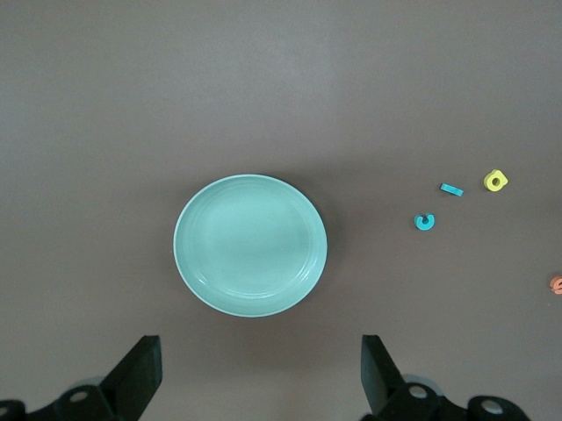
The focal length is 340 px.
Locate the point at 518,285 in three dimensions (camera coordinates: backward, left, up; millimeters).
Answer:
(-494, -344, -104)

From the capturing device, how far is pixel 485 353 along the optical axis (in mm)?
525

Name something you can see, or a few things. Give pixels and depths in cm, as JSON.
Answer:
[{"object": "green plate", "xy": [250, 245], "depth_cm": 46.2}]

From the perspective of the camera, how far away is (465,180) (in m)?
0.449

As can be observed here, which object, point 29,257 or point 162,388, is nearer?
point 29,257

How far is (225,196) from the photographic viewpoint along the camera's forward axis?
44.0 cm

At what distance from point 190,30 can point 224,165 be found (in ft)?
0.526

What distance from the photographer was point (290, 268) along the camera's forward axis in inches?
18.52

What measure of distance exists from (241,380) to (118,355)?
7.44 inches

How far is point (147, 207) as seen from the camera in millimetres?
447

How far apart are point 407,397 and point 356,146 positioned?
0.365 m

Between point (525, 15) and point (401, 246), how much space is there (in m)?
0.313

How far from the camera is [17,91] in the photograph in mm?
403

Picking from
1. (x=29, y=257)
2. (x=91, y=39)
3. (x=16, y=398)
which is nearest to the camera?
(x=91, y=39)

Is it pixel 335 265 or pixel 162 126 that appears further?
pixel 335 265

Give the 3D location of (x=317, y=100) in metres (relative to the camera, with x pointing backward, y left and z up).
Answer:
(-0.417, -0.041, 0.140)

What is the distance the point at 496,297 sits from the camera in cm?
49.8

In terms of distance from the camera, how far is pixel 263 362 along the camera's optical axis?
518 millimetres
